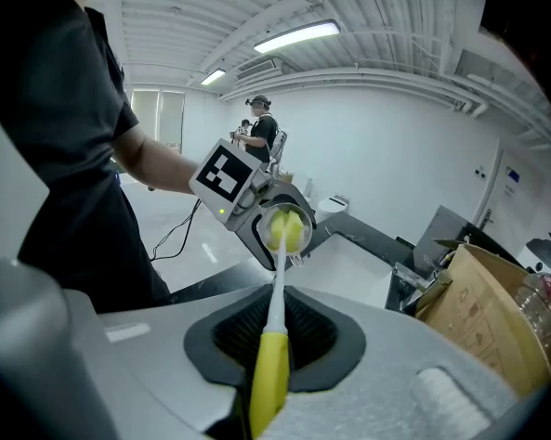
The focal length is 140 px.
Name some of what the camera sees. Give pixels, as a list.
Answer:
- brush (267, 376)

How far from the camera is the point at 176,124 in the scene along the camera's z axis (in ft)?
10.69

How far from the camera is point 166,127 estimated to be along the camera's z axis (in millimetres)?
3114

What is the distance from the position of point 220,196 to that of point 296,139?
9.562 ft

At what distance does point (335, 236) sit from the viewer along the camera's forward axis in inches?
23.20

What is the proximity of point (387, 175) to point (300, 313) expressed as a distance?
7.828ft

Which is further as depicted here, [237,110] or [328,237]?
[237,110]

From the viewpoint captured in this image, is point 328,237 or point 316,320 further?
point 328,237

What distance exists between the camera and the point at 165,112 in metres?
2.86

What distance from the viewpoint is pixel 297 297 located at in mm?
82

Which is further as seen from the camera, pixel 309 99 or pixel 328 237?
pixel 309 99

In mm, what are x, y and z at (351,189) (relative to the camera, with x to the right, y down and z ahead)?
(1262, -499, 2115)

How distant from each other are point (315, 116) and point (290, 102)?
2.400ft

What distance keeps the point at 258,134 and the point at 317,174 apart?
1568 mm

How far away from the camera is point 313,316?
6.6cm

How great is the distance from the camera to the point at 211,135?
4.05 meters

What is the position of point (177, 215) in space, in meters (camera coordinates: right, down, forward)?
(-1.705, -0.066, 2.150)

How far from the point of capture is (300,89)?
2136 mm
